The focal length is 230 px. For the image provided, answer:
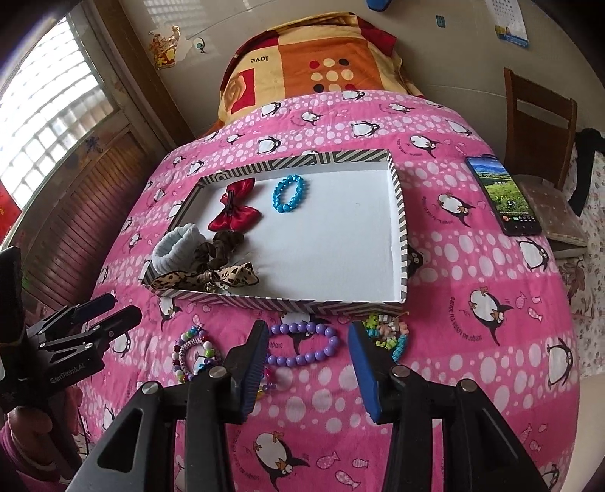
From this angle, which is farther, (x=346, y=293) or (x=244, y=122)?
(x=244, y=122)

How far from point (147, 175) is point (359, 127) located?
0.751 m

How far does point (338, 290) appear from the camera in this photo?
233 millimetres

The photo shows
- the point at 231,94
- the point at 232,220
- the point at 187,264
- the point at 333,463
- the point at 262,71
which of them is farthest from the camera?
the point at 231,94

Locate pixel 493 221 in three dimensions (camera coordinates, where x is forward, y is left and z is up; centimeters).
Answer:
(22.2, -24.2, 6.1)

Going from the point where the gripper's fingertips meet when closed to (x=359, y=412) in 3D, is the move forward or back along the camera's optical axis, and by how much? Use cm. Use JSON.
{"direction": "forward", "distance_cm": 3.8}

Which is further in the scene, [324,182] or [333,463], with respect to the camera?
[324,182]

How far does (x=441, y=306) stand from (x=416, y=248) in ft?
0.231

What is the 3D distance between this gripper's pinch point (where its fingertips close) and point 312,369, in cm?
9.0

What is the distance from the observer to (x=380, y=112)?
1.239ft

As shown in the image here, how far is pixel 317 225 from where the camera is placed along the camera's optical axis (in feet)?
0.938

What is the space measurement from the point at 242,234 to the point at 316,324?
172 mm

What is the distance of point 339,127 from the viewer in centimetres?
38.7

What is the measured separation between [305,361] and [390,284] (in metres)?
0.110

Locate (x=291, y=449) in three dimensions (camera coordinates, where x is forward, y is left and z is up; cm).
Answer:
(16.1, 1.2, -15.9)

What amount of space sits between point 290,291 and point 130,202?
742 mm

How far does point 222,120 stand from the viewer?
0.598m

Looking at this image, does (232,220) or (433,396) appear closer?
(433,396)

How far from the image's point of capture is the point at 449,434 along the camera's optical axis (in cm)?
5.3

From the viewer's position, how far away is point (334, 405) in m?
0.176

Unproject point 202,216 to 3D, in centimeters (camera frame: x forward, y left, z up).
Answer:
(36.8, 17.6, 9.1)

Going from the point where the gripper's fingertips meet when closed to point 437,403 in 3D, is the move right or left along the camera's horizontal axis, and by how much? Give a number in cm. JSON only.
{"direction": "right", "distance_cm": 4.5}

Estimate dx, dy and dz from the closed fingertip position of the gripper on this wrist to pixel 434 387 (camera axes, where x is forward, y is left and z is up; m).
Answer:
(-0.060, -0.047, -0.008)

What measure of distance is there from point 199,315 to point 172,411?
8.60 inches

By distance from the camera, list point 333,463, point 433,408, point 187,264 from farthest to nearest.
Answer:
1. point 187,264
2. point 333,463
3. point 433,408

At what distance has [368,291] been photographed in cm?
22.4

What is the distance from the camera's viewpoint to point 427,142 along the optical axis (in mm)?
307
